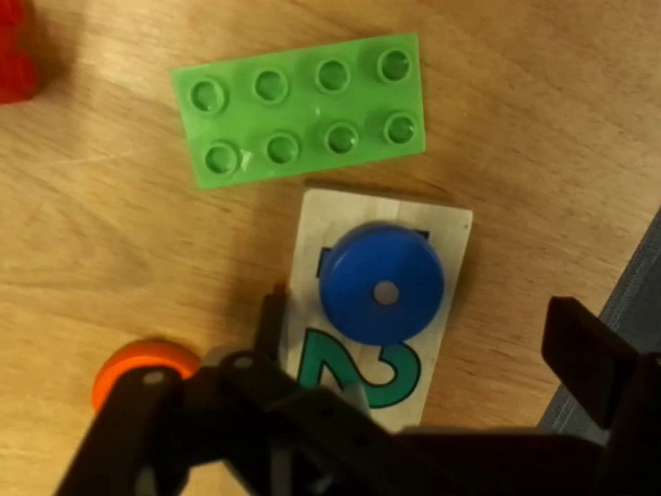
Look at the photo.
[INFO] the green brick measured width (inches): 1.2
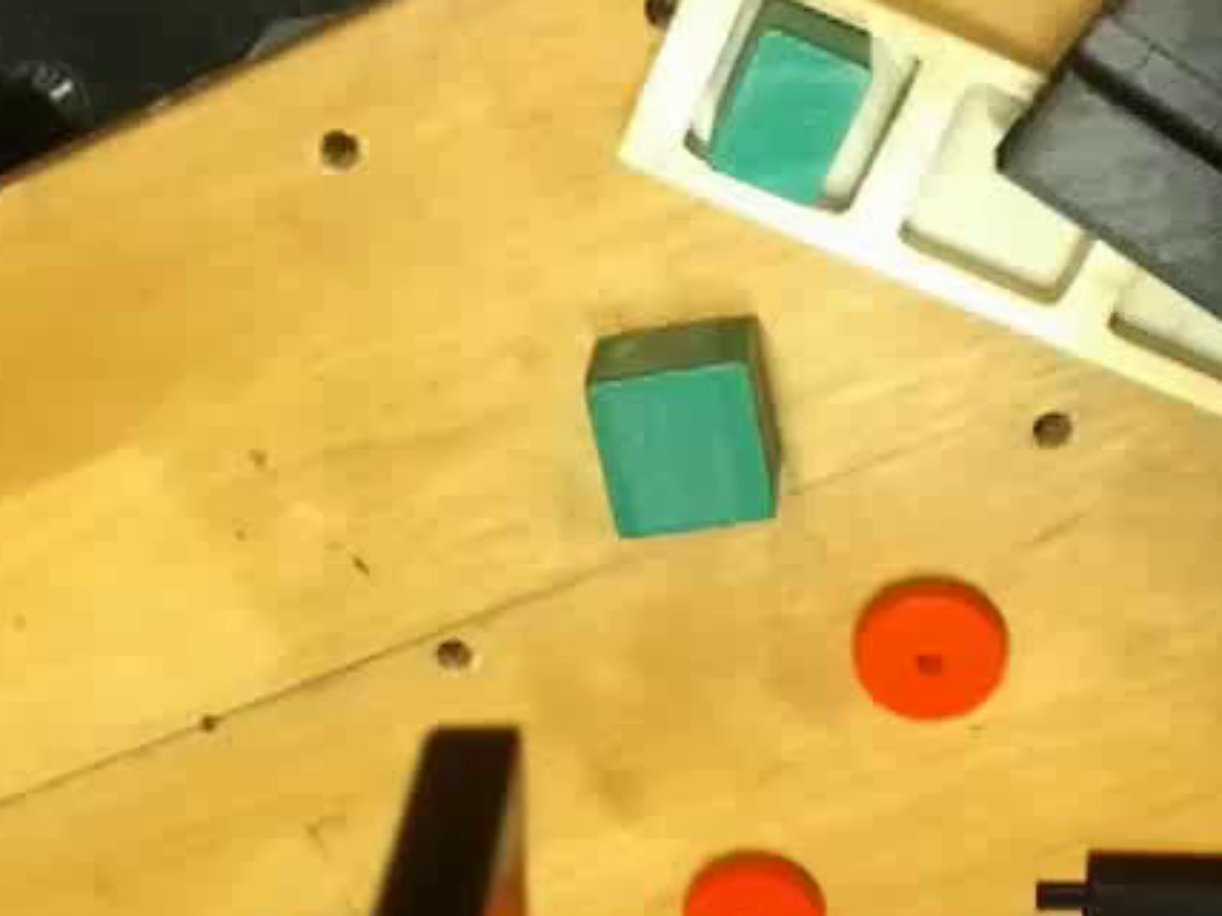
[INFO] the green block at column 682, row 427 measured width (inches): 1.6
